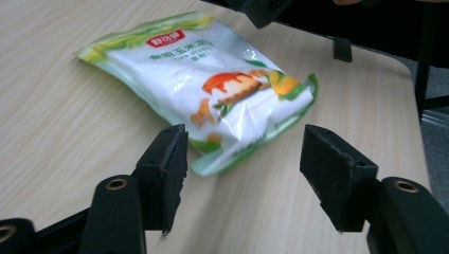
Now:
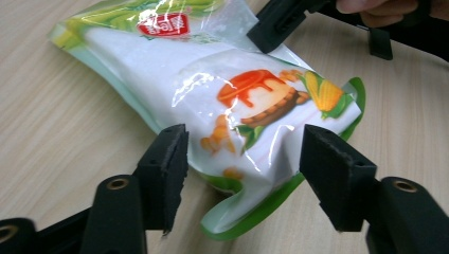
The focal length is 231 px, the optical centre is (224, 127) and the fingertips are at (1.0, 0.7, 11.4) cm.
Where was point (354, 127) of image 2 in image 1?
[307, 109]
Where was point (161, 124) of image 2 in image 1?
[163, 110]
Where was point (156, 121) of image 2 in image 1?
[159, 109]
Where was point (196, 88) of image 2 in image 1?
[187, 83]
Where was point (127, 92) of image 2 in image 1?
[139, 90]
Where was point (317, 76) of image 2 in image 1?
[280, 74]
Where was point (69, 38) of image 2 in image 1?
[94, 56]
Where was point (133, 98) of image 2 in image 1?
[144, 94]
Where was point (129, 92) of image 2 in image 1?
[140, 90]
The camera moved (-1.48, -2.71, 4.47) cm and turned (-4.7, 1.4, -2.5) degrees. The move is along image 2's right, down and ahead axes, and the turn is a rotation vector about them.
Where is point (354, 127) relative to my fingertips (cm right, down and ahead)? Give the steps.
In image 1: (307, 109)
Lens distortion: small
Corrected for the turn = (307, 109) rotated by (4.7, -1.4, 2.5) degrees = (303, 94)
Parallax in x = 303 - 354 = -51 px
Pixels from centre = 303 - 224 = 79 px
Depth = (focal length × move right - pixels from centre × move ahead) / parallax = (231 × (-1.48) - 79 × 4.47) / (-51) = (-341.88 - 353.13) / (-51) = -695.01 / (-51) = 13.6 cm
Right of the camera = (x - centre x) × depth / focal length = (354 - 224) × 13.6 / 231 = 7.7 cm
Down from the camera = (y - centre y) × depth / focal length = (127 - 127) × 13.6 / 231 = 0.0 cm
Offset = (right, down, depth) - fingertips = (7.7, 0.0, 13.6) - (1.0, 0.7, 11.4) = (6.7, -0.7, 2.2) cm
Would closing now pinch that exact spot? no
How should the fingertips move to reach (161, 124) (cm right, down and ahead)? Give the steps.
In image 1: (163, 110)
Lens distortion: small
Corrected for the turn = (163, 110) rotated by (4.7, -1.4, 2.5) degrees = (158, 88)
Parallax in y = 88 - 124 = -36 px
Pixels from centre = 88 - 127 = -39 px
Depth = (focal length × move down - pixels from centre × move ahead) / parallax = (231 × (-2.71) - (-39) × 4.47) / (-36) = (-626.01 - (-174.33)) / (-36) = -451.68 / (-36) = 12.5 cm
Right of the camera = (x - centre x) × depth / focal length = (161 - 224) × 12.5 / 231 = -3.4 cm
Down from the camera = (y - centre y) × depth / focal length = (124 - 127) × 12.5 / 231 = -0.2 cm
Offset = (right, down, depth) - fingertips = (-3.4, -0.2, 12.5) - (1.0, 0.7, 11.4) = (-4.4, -0.9, 1.1) cm
Would closing now pinch that exact spot? maybe
